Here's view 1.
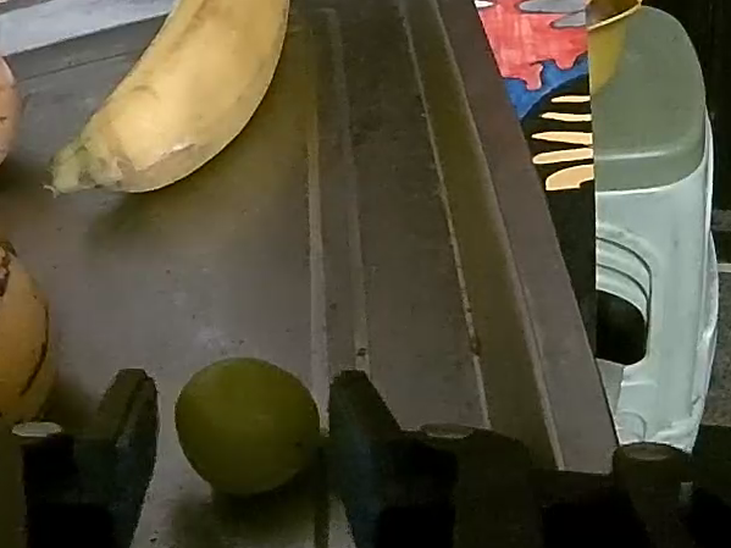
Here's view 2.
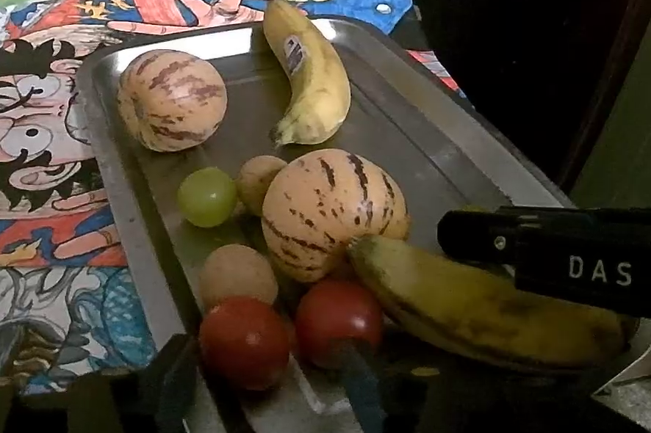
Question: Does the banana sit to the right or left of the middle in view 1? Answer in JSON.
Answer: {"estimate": "left"}

